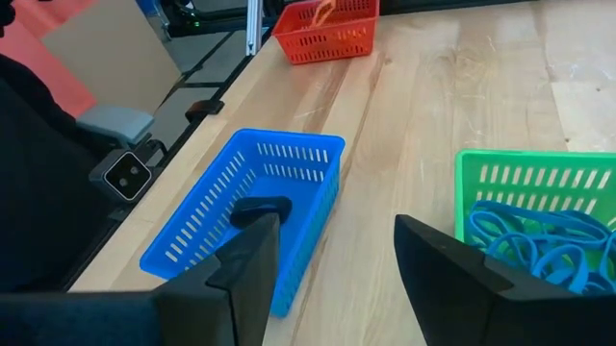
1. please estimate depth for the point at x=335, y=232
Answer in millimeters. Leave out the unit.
268
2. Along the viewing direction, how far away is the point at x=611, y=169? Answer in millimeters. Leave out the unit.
195
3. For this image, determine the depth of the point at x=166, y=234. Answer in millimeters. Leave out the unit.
240
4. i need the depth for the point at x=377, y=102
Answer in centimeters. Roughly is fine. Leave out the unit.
38
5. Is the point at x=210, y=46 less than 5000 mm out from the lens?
Yep.
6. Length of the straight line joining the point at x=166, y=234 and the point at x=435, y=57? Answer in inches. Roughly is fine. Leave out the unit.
15
